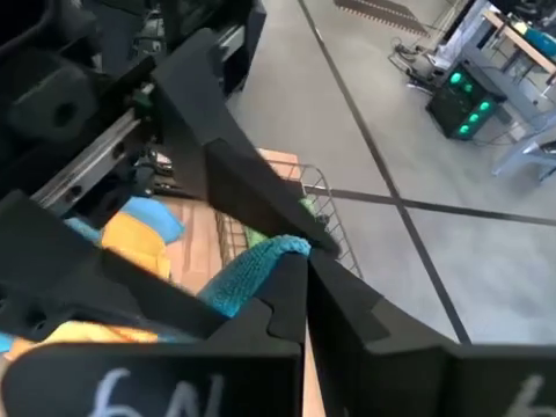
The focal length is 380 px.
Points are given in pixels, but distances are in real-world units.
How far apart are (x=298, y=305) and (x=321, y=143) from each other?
2353 millimetres

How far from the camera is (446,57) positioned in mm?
3604

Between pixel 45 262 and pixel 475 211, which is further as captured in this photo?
pixel 475 211

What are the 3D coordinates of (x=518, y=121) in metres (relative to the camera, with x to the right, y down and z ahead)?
(1.826, -0.665, 2.866)

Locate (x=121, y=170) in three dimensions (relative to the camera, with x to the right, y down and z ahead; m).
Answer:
(-0.058, -0.014, 0.137)

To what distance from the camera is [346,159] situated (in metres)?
2.342

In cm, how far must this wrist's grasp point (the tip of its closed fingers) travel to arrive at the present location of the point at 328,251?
1.1

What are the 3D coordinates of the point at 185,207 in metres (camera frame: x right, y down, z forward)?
(-0.180, -0.001, 0.726)

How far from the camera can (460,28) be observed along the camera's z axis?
3.534 m

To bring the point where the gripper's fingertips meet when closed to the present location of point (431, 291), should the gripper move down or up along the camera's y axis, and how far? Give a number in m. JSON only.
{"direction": "down", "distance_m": 0.394}

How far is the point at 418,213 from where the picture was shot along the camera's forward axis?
2246mm

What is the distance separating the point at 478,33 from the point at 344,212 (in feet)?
7.473

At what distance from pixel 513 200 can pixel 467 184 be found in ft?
1.288

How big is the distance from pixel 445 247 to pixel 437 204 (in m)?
0.337

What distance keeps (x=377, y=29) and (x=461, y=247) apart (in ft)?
9.549

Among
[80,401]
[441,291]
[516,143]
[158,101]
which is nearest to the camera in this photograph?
[80,401]

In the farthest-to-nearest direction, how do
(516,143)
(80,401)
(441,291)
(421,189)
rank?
(516,143)
(421,189)
(441,291)
(80,401)

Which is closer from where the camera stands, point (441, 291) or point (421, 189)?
point (441, 291)

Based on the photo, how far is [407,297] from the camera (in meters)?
1.804

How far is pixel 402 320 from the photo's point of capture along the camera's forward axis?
67 millimetres

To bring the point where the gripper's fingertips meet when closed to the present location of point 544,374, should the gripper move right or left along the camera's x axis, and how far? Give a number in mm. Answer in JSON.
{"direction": "right", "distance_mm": 17}

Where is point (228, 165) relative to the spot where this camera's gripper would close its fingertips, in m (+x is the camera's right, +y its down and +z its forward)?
(-0.022, -0.031, 0.002)

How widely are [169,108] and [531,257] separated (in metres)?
2.760

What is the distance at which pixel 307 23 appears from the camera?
3579 mm

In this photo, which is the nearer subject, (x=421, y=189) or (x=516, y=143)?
(x=421, y=189)

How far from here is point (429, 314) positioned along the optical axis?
1.776m

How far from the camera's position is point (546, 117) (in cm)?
256.1
